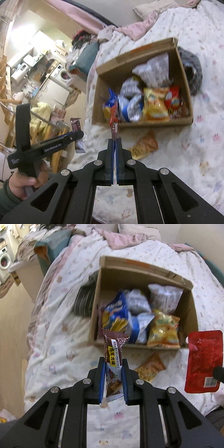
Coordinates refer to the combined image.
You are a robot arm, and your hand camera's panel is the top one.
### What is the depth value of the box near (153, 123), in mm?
206 millimeters

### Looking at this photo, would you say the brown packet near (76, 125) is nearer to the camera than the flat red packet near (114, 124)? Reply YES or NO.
NO

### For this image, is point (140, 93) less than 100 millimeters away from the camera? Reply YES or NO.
NO

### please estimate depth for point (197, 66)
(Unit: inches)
8.5 inches

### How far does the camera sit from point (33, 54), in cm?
223.3 centimeters

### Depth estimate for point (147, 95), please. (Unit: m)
0.244 meters

